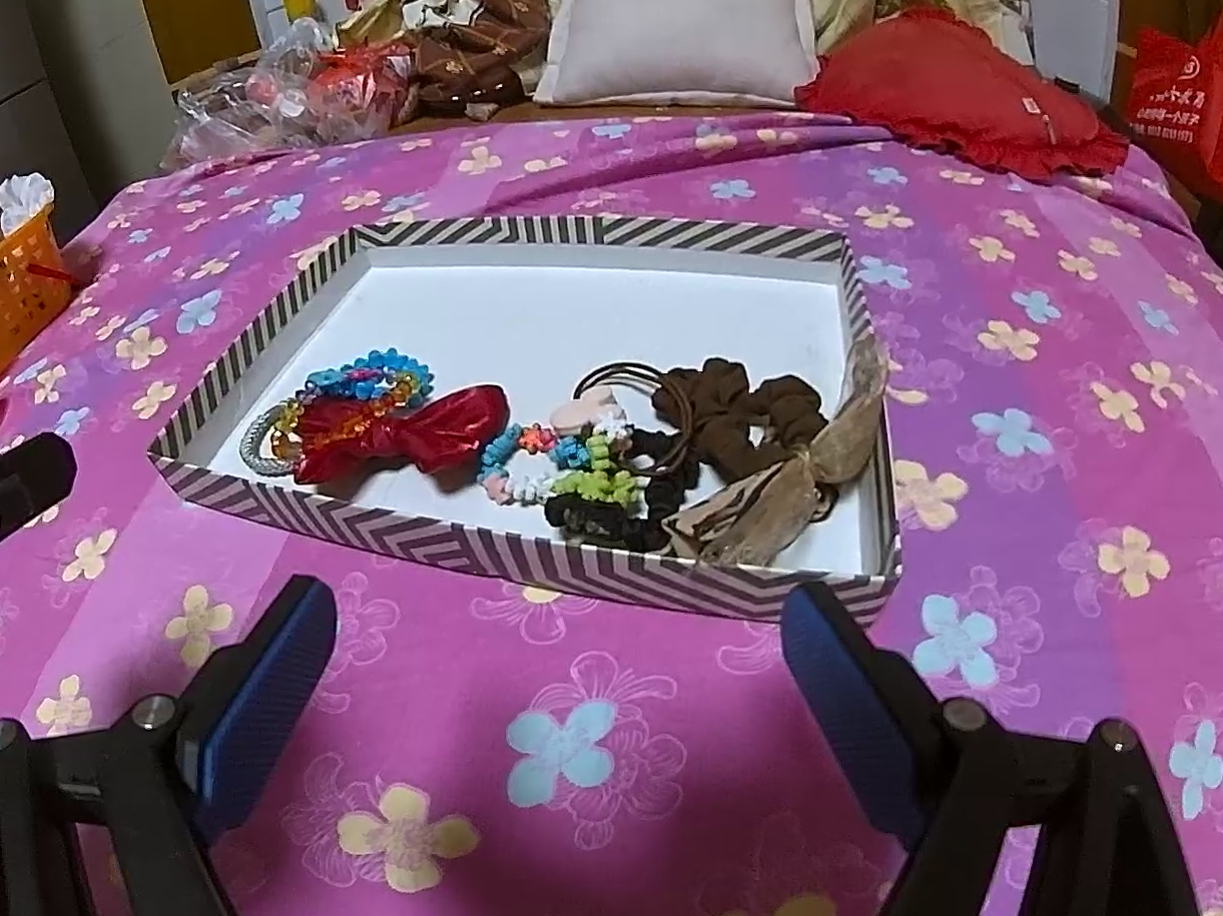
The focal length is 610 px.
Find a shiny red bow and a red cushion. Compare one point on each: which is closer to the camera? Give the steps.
Shiny red bow: pixel (444, 433), depth ≈ 26.3 cm
Red cushion: pixel (929, 77), depth ≈ 51.4 cm
Depths: 26.3 < 51.4
Closer to the camera: shiny red bow
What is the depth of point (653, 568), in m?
0.188
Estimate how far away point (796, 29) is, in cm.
70.6
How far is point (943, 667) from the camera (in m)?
0.171
